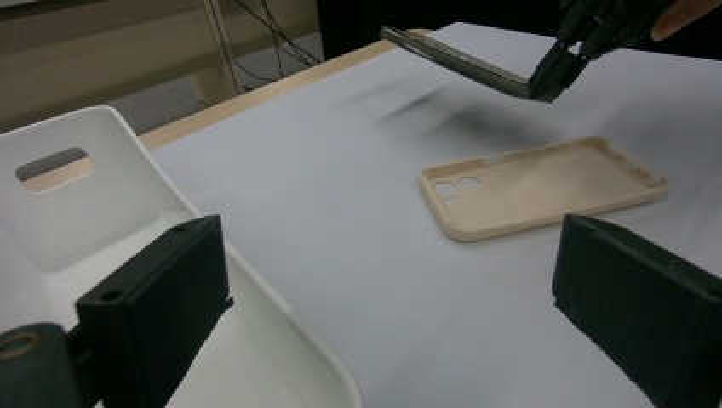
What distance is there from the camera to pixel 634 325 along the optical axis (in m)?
0.072

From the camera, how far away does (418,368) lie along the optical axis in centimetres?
19.2

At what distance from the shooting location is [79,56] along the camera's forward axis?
1300 millimetres

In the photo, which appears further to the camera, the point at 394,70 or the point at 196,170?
the point at 394,70

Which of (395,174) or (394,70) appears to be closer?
(395,174)

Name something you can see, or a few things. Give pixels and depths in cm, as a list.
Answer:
- thin grey metallic phone (460, 60): 31.7 cm
- white bin (85, 213): 25.5 cm
- beige phone case (545, 187): 29.2 cm

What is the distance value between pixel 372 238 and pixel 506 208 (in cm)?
10.4

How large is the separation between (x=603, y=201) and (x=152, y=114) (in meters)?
2.282

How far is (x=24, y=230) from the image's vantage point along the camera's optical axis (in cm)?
23.6

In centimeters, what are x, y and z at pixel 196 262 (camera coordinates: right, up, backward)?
(-3.5, -1.3, -8.0)

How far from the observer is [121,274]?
66 millimetres

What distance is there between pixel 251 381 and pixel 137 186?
0.553 feet

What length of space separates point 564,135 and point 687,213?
12.1 centimetres

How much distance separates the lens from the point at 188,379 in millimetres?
196

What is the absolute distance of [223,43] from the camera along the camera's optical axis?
1.576 metres

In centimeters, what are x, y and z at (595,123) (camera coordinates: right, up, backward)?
(23.0, 8.0, -36.1)

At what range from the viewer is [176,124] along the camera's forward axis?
47.9 cm

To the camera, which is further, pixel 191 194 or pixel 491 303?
pixel 191 194
